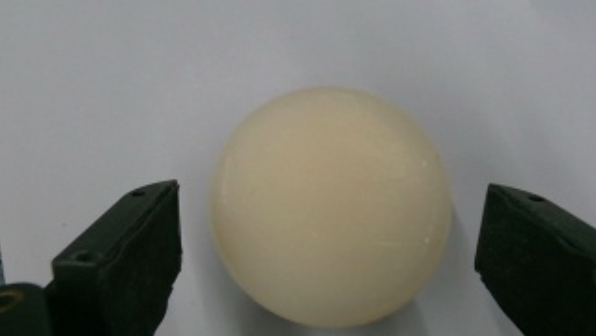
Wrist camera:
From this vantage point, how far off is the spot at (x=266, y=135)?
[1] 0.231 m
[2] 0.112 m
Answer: 2
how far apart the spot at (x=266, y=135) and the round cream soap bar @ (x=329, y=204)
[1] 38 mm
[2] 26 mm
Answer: 2
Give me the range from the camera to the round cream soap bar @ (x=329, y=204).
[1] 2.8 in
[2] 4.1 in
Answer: 2
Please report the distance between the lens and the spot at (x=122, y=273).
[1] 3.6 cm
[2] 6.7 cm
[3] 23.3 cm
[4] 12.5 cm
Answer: 2
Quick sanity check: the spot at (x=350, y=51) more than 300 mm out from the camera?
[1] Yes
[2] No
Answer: 2
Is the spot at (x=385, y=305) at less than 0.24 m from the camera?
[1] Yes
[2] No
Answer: 1
